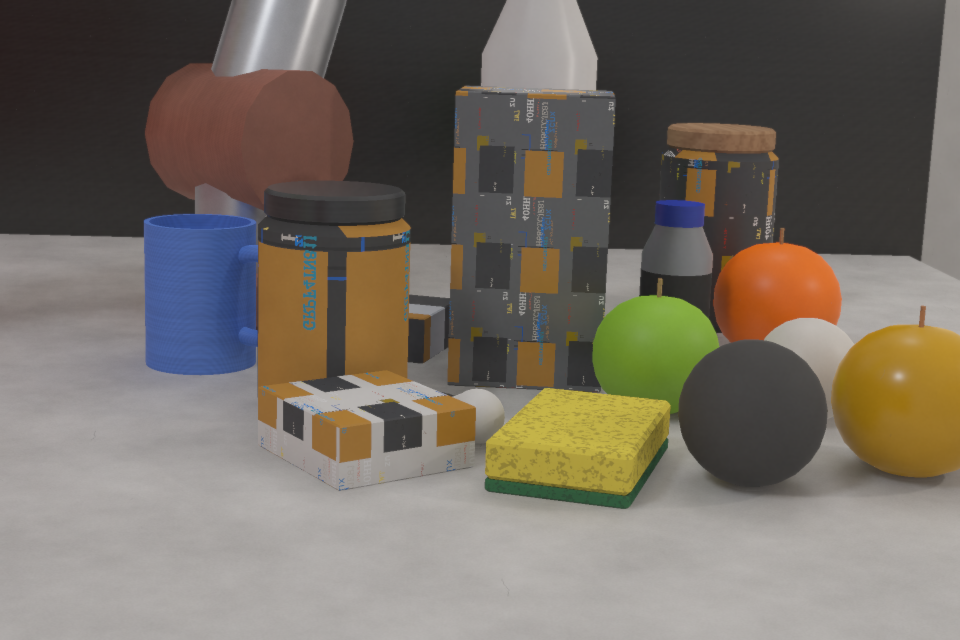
camera range to the ball at pixel [752, 413]: 65.3 cm
the box at pixel [529, 236] depth (from camera): 83.5 cm
foreground pick, the spot at [282, 223] vs the sponge at pixel [579, 448]: the sponge at pixel [579, 448]
the spot at [739, 344] depth: 67.7 cm
sensor-to-spot at [906, 92] distance: 136.5 cm
range to the spot at [353, 311]: 75.4 cm
